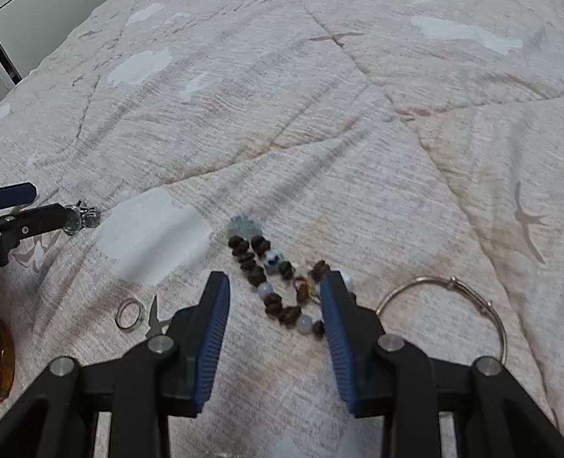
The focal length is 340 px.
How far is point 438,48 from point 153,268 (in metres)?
0.30

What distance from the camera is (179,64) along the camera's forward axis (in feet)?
1.04

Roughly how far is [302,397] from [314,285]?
0.181 ft

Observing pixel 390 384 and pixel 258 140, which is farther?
pixel 258 140

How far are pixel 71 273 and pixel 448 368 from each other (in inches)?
8.85

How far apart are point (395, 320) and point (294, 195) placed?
91 mm

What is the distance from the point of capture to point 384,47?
0.26m

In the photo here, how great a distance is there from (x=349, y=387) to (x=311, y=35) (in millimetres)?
326

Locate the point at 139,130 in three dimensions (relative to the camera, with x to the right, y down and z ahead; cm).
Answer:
(-12.6, -8.4, 26.7)

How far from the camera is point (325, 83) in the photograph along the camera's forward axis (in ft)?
0.81

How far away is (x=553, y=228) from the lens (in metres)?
0.14

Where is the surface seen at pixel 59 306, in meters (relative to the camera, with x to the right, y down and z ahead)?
(-0.149, 0.057, 0.185)

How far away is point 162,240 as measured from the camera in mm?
196

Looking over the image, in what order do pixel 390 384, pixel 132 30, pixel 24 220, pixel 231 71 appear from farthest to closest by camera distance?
pixel 132 30, pixel 231 71, pixel 24 220, pixel 390 384

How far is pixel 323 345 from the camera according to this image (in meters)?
0.15

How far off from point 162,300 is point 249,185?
87 mm

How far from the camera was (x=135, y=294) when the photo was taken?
0.18 metres

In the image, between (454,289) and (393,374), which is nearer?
(393,374)

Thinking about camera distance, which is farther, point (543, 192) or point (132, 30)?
point (132, 30)

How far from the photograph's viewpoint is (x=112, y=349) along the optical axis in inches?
6.51

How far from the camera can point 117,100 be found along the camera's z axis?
0.31 meters

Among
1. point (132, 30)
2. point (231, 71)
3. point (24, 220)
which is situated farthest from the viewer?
point (132, 30)

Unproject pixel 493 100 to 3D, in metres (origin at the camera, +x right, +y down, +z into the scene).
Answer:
(0.162, -0.093, 0.203)
